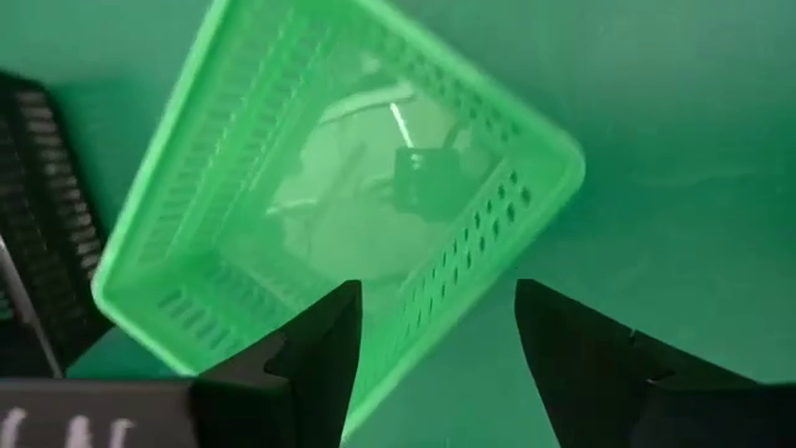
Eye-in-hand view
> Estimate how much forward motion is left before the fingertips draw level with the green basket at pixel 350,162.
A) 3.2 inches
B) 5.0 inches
A)
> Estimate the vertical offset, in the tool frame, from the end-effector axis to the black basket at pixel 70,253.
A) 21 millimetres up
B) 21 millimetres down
B)
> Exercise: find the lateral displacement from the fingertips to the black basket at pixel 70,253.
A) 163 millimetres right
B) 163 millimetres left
B)
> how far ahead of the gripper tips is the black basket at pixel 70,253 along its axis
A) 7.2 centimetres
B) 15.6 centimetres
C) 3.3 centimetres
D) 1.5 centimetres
A)
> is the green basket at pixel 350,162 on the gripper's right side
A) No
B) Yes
A)
